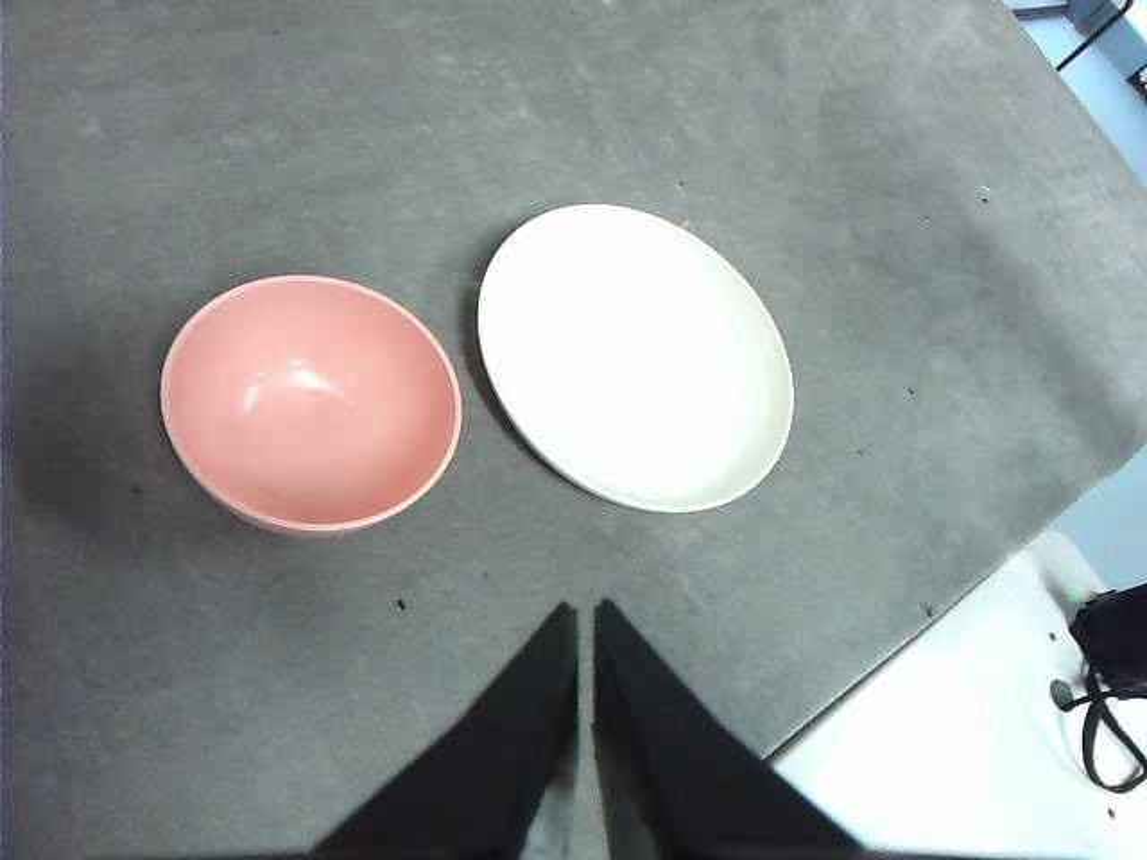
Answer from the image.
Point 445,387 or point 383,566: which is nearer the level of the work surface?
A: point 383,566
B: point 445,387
A
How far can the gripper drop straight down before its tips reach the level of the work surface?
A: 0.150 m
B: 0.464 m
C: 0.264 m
C
